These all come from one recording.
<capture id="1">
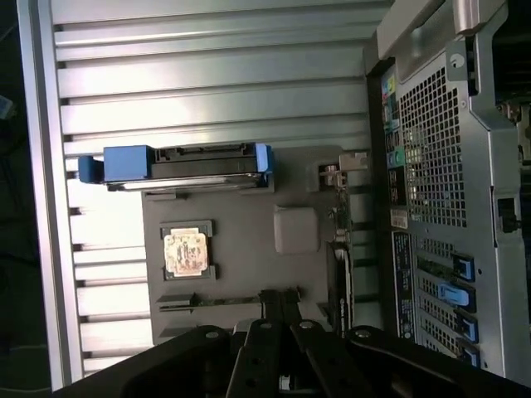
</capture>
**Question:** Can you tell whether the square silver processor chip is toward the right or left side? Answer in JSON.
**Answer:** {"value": "left"}

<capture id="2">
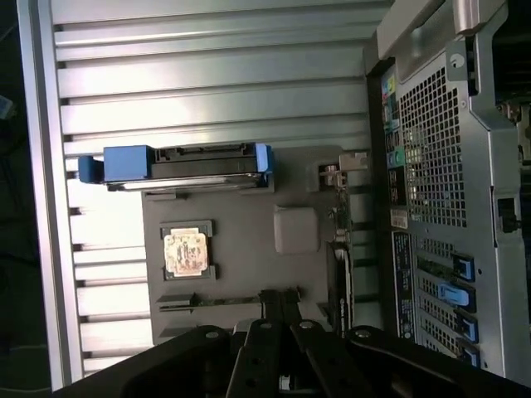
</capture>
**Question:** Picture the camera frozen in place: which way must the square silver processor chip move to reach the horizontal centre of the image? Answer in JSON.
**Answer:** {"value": "right"}

